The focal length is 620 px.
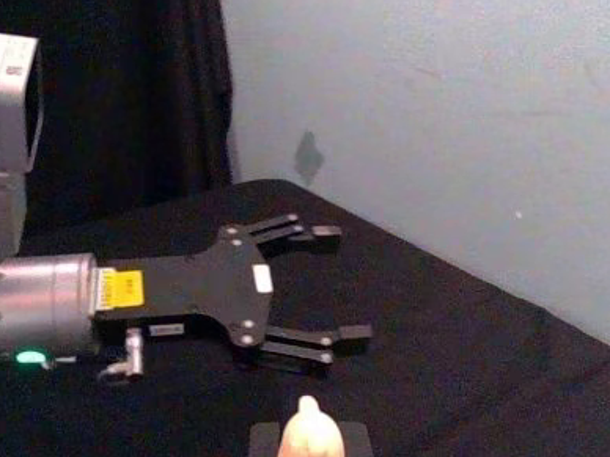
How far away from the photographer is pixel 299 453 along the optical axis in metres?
0.135

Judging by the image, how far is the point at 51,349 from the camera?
31.7 centimetres

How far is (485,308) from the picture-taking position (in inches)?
21.56

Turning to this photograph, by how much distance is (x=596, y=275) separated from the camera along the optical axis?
498 mm

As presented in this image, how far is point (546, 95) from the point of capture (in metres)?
0.495

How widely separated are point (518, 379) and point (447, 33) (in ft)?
1.001

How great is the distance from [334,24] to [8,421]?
51.5 cm

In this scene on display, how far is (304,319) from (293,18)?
1.296 ft

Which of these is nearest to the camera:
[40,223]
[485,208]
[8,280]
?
[8,280]

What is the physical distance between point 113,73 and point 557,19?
64.6 centimetres

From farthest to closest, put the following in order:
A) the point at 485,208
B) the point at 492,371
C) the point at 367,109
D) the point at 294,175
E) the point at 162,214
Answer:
the point at 294,175 → the point at 162,214 → the point at 367,109 → the point at 485,208 → the point at 492,371

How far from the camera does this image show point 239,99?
93.5cm

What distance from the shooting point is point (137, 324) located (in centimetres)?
32.5

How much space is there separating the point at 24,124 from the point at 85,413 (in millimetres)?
290

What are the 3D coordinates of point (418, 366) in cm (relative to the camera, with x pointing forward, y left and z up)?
(48.3, -8.8, -10.8)

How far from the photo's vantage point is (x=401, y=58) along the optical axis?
2.033ft

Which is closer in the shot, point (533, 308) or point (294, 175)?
point (533, 308)

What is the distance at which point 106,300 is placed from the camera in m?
0.326

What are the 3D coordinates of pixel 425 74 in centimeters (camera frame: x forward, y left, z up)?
(59.8, -11.4, 14.6)

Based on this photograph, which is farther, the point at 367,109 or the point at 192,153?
the point at 192,153

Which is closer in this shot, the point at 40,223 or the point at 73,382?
the point at 73,382

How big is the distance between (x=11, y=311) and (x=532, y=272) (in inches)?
16.80

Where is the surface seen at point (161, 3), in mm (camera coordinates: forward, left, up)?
(887, 207, 323)
